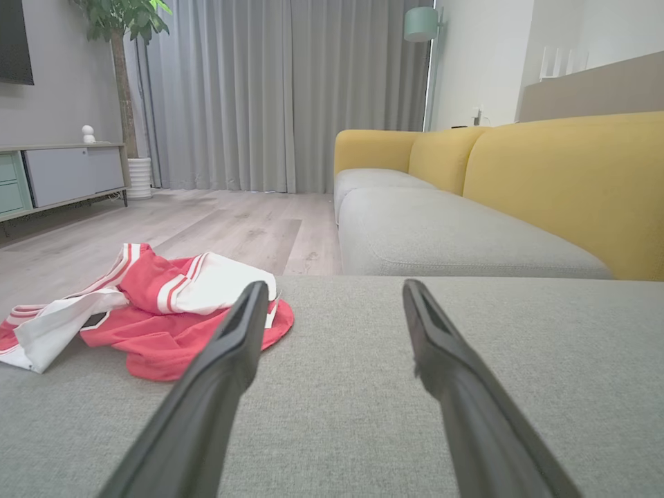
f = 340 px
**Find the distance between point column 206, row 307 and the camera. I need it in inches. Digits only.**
13.4

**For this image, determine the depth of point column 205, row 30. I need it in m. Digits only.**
3.425

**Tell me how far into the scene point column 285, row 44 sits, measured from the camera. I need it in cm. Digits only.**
345.4

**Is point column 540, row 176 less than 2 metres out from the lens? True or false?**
true

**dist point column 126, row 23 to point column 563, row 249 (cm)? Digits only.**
348.3

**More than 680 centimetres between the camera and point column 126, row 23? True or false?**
false

